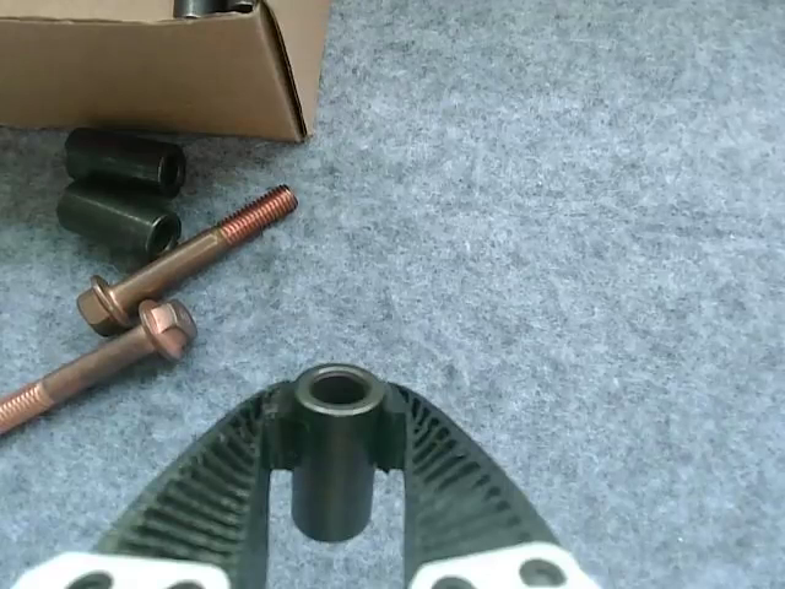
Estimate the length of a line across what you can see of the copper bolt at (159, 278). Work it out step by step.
Actual size ≈ 6.4 cm
Endpoints: (82, 316), (274, 223)
Apparent size = sqrt((274 - 82)^2 + (316 - 223)^2) = 213 px
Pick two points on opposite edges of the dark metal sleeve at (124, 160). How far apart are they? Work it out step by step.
Actual size ≈ 1.5 cm
Endpoints: (121, 180), (130, 135)
Apparent size = sqrt((130 - 121)^2 + (180 - 135)^2) = 46 px
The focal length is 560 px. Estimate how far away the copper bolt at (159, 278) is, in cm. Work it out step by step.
Depth = focal length * actual size / apparent size = 560 * 6.4 / 213 = 16.8 cm
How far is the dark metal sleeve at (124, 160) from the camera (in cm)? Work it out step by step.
Depth = focal length * actual size / apparent size = 560 * 1.5 / 46 = 18.3 cm
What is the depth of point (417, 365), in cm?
17.3
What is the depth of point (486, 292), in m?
0.18
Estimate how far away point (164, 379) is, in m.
0.17
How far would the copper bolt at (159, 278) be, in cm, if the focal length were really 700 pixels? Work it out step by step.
Depth = focal length * actual size / apparent size = 700 * 6.4 / 213 = 21.0 cm
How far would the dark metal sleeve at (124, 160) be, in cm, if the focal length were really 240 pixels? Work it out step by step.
Depth = focal length * actual size / apparent size = 240 * 1.5 / 46 = 7.8 cm
